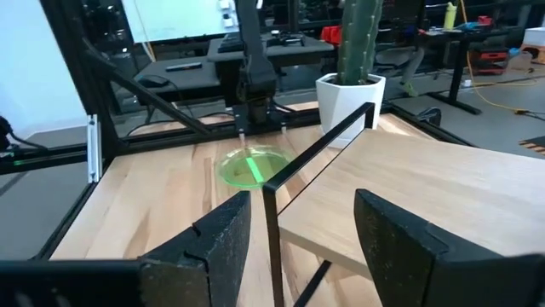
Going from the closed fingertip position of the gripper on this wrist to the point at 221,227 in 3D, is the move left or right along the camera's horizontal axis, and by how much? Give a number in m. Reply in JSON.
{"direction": "left", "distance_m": 0.026}

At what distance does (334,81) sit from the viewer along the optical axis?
0.613m

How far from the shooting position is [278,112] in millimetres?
764

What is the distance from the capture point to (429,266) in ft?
0.203

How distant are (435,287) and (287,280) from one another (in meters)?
0.298

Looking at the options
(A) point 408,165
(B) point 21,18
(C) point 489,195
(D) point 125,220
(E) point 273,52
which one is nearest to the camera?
(C) point 489,195

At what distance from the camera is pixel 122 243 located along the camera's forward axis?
411 millimetres

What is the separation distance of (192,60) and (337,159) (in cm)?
130.2

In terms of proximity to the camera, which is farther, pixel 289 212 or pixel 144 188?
pixel 144 188

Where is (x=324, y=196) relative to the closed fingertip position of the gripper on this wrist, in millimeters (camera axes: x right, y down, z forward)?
(26, 16, 122)

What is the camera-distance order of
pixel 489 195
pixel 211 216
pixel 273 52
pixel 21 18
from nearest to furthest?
pixel 211 216
pixel 489 195
pixel 273 52
pixel 21 18

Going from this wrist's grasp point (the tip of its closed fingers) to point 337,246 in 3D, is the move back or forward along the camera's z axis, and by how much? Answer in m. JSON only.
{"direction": "forward", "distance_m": 0.075}

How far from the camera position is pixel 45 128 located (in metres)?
3.104

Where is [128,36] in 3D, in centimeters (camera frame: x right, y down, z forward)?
(-175.5, -136.9, 321.2)

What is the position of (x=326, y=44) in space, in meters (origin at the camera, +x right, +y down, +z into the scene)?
(0.180, -0.415, 1.057)

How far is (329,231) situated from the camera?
0.197m

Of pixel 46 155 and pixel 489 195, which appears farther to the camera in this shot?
pixel 46 155

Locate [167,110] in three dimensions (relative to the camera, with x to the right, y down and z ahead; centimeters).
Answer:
(-26.3, -10.3, 65.3)

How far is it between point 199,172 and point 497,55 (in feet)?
16.328

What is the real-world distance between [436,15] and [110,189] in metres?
3.092

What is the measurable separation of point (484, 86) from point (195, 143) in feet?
13.530

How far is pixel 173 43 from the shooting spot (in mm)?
3247

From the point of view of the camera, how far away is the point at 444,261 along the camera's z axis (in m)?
0.058

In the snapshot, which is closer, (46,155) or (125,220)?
(125,220)

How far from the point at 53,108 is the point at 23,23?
848 millimetres

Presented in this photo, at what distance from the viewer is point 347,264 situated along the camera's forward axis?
177mm

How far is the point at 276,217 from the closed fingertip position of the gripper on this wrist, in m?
0.103
